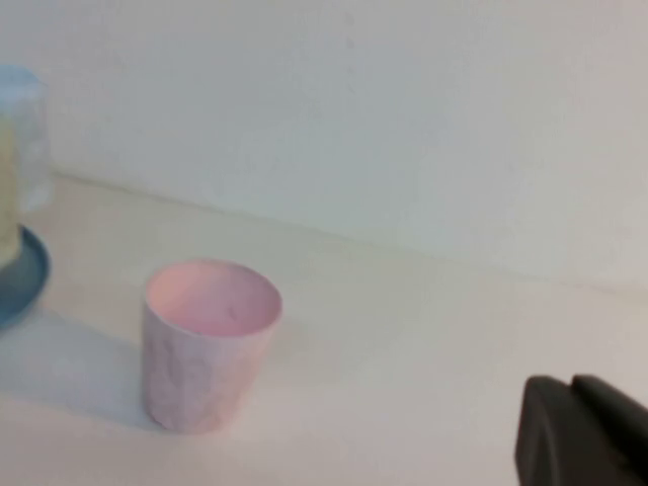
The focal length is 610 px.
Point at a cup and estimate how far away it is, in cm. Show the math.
Position in the image: (213, 311)
Edge pixels: (212, 260), (212, 429)
Size in pixels = 429 − 260 = 169 px
Physical size ≈ 9.8 cm
Distance = focal length × physical size ÷ size in pixels = 610 × 9.8 ÷ 169 = 35.4 cm
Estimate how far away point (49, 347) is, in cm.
38.7
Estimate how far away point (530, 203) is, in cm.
56.7
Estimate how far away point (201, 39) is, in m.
0.512
